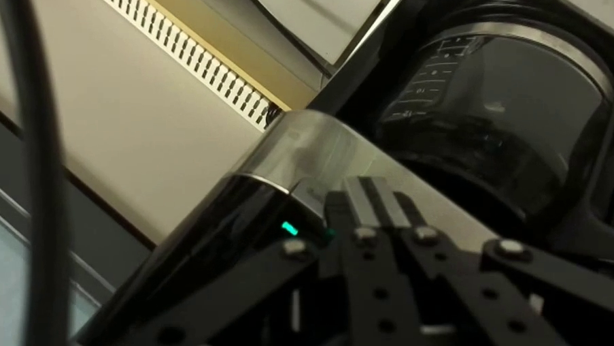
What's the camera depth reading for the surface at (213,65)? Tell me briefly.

The depth is 59.6cm.

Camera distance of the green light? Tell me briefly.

Looks like 18.3cm.

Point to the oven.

I can't find the oven in this picture.

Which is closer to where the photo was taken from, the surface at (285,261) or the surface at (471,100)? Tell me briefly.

Should be the surface at (285,261).

